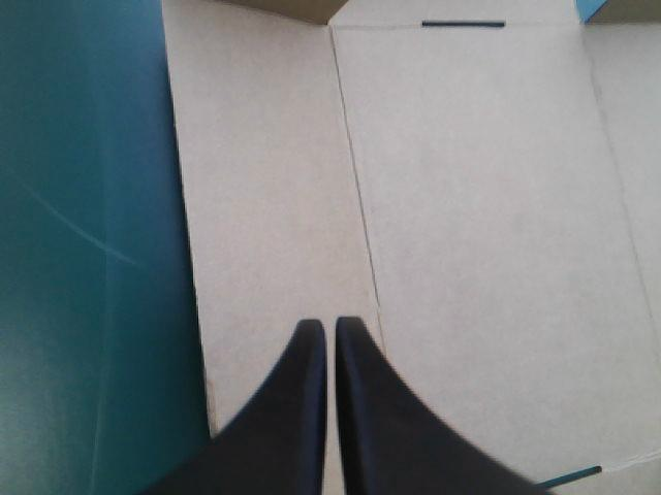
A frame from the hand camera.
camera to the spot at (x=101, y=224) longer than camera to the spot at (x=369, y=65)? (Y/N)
N
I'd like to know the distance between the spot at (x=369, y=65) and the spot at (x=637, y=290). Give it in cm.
22.4 centimeters
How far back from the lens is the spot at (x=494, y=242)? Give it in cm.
31.1 centimeters
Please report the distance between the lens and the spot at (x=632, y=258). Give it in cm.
33.5 centimeters
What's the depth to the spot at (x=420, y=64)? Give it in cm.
31.7 centimeters
